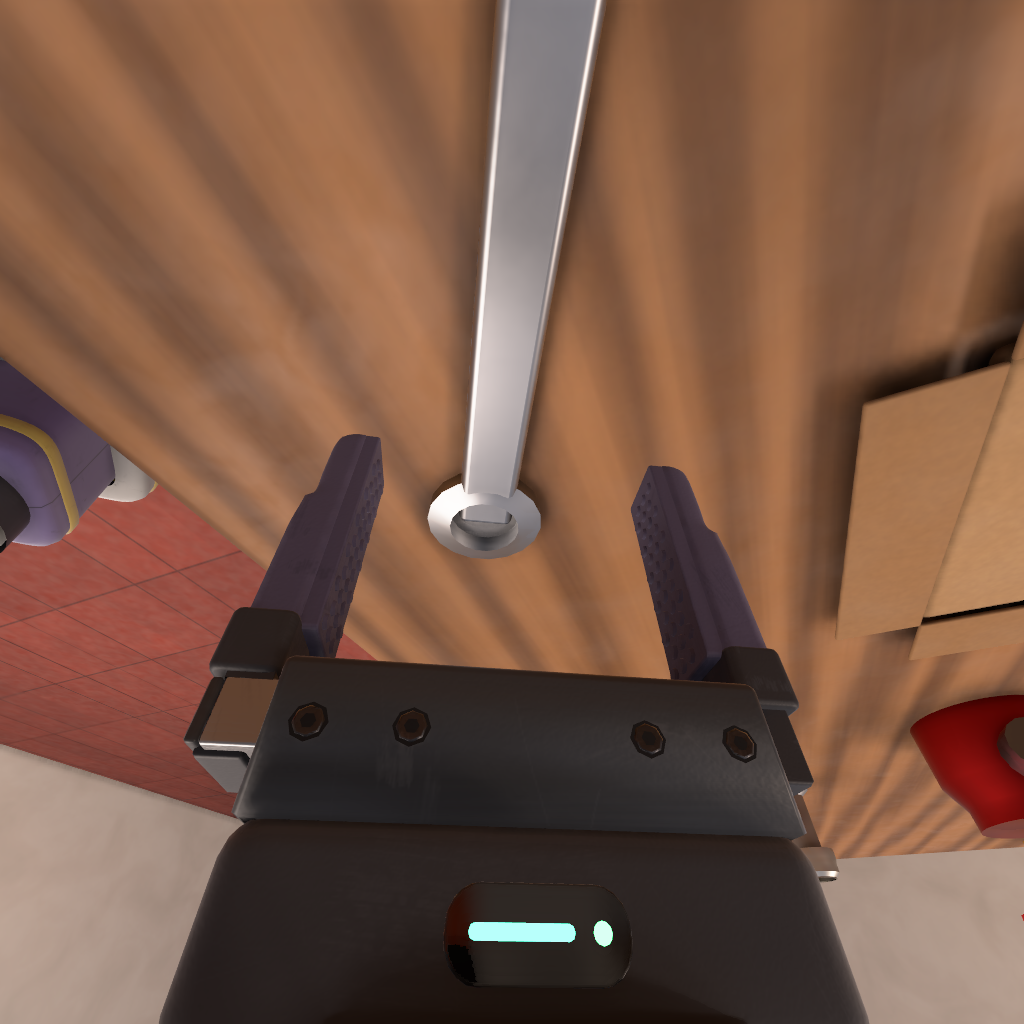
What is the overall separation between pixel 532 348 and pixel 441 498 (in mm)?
91

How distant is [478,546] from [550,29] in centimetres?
20.4

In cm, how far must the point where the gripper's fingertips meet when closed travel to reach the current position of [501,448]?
9.1

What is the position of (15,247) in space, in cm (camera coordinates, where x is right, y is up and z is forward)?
(-17.4, 9.2, 16.9)

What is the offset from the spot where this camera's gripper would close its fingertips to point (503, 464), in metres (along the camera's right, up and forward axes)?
(-0.004, 0.012, 0.095)

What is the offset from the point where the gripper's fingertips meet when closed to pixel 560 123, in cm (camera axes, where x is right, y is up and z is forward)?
(1.3, 10.0, 0.7)

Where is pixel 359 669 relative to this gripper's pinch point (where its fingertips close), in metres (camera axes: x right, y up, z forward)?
(-0.022, -0.032, -0.063)

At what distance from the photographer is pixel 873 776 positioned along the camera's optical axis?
57.7 cm

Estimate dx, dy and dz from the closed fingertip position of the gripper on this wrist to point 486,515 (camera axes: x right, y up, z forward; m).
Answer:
(-0.014, -0.012, 0.119)

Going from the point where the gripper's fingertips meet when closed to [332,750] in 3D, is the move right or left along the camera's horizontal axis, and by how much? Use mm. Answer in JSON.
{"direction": "left", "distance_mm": 22}

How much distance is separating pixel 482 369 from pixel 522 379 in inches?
0.65

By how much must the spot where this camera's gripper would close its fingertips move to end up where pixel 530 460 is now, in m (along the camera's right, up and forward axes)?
(0.009, 0.015, 0.106)

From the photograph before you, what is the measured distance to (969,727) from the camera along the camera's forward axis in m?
0.419

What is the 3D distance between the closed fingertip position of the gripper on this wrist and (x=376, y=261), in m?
0.102

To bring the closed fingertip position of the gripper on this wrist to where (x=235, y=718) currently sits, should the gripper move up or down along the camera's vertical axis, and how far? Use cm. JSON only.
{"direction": "down", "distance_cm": 3.9}

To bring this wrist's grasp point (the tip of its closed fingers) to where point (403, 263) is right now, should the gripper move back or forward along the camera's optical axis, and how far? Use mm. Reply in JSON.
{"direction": "forward", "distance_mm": 43}

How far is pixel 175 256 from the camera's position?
17.1cm

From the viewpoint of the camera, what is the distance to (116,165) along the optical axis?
0.500ft

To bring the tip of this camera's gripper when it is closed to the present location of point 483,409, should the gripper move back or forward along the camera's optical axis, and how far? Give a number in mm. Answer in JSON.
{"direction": "forward", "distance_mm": 74}

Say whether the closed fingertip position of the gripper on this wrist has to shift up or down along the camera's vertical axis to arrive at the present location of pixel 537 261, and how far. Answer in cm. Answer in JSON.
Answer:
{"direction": "up", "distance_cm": 7.4}
